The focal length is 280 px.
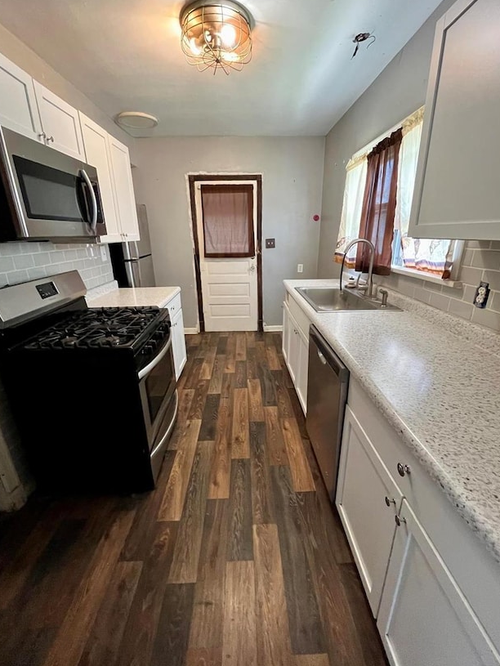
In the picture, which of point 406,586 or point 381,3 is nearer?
point 406,586

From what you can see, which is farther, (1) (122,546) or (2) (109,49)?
(2) (109,49)

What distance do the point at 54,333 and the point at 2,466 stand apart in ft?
2.35

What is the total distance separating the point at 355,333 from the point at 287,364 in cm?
157

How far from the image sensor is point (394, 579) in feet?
2.77

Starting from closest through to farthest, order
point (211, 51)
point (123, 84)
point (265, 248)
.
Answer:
point (211, 51) → point (123, 84) → point (265, 248)

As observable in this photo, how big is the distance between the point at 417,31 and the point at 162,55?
5.15 ft

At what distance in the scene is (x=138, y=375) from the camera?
4.56 feet

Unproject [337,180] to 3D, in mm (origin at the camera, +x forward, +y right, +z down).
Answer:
(3080, 973, -1710)

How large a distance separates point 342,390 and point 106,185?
222 centimetres

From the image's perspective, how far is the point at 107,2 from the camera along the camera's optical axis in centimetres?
139

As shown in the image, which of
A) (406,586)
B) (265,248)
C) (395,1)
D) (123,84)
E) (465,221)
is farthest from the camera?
(265,248)

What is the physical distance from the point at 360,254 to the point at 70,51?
2414mm

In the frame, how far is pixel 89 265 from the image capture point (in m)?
2.29

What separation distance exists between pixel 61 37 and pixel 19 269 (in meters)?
1.41

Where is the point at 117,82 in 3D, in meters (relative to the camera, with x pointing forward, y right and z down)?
(2.11, -1.02, -1.93)

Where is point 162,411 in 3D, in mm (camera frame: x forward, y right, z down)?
(1739, -551, 492)

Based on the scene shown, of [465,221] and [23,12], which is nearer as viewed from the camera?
[465,221]

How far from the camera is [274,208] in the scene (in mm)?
3624

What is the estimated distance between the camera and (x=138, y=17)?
148 centimetres

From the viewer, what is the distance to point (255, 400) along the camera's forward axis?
2.45m

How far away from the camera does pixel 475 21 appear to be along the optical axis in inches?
34.2

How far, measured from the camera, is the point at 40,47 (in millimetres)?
1738
